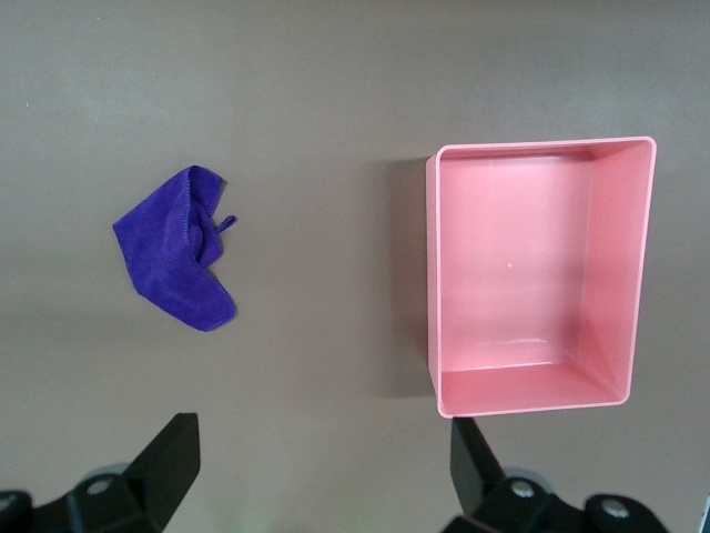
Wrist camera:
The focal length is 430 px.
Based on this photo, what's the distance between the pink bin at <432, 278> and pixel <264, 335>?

24.3 centimetres.

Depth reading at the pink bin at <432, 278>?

54.0 centimetres.

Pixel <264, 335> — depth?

59.5 centimetres.

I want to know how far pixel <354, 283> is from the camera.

58.3 centimetres.

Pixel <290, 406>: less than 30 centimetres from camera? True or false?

False.

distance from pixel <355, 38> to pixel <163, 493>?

52.2 centimetres.

